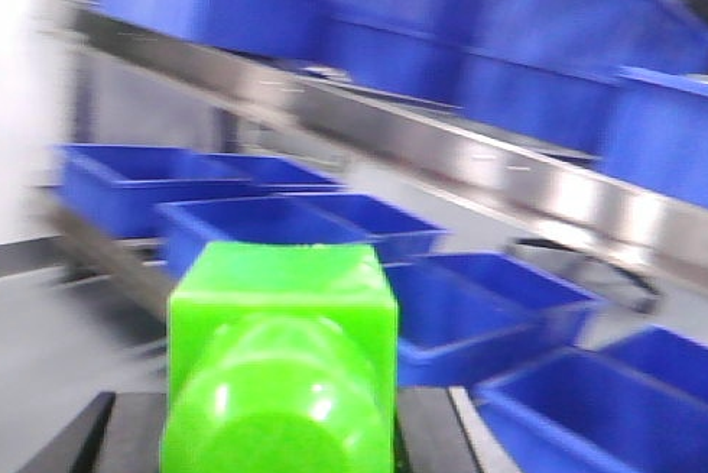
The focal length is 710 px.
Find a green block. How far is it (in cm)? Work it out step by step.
Location: (281, 337)
Edges: (165, 425), (394, 430)
Apparent span = sqrt((394 - 165)**2 + (430 - 425)**2) = 229 px
Real span ~ 2.8 cm
Depth = focal length * real span / apparent span = 710 * 2.8 / 229 = 8.7 cm
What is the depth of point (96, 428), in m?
0.10
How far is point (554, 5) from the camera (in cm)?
149.4
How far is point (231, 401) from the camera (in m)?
0.08
